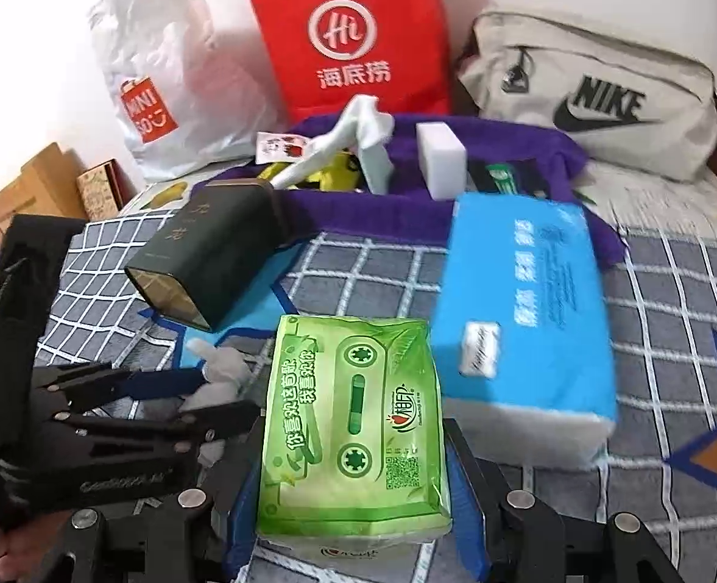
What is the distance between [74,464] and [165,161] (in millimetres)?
529

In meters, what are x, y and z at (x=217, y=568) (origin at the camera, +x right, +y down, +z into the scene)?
(-0.029, 0.055, 0.056)

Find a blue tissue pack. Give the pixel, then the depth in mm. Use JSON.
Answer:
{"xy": [525, 329], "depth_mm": 150}

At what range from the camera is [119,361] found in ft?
0.834

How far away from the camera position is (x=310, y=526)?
0.270 ft

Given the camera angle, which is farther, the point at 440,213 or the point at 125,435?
the point at 440,213

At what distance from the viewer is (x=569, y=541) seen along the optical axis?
59mm

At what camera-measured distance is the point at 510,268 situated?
0.178 m

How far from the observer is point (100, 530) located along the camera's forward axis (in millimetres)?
54

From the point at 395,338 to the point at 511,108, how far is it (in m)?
0.388

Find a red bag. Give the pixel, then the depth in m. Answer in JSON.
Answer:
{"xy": [349, 33], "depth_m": 0.387}

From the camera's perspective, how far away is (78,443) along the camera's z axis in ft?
0.338

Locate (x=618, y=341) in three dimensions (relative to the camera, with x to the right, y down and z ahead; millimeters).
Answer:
(165, 28, 195)

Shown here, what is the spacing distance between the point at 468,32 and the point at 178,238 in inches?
19.40

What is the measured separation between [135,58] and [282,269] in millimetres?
386

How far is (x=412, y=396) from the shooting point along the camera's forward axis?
10.6 centimetres

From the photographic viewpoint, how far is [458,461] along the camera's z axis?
89mm

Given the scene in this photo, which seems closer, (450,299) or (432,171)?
(450,299)

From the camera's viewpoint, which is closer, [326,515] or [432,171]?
[326,515]
